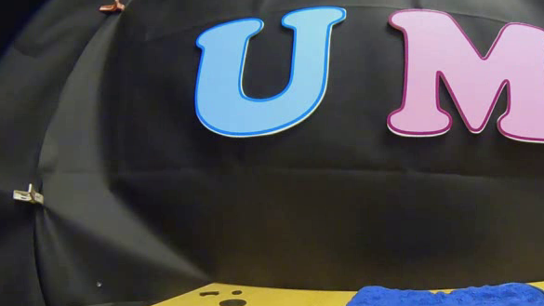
In terms of distance to the camera, which is greater: the spot at pixel <399, 144> or the spot at pixel <255, 82>?
A) the spot at pixel <399, 144>
B) the spot at pixel <255, 82>
=> B
What's the distance between the spot at pixel <529, 43> and the spot at pixel <306, 132>?
A) 83.0cm
B) 52.4cm
=> B
depth of the spot at pixel <364, 103>
A) 29.8cm
B) 54.1cm
=> B
How far away from the viewer does the spot at pixel <337, 91> sit?
A) 56.5cm
B) 31.6cm
=> A
Give me the depth of the spot at pixel <306, 132>.
A) 27.9cm
B) 57.5cm
=> B
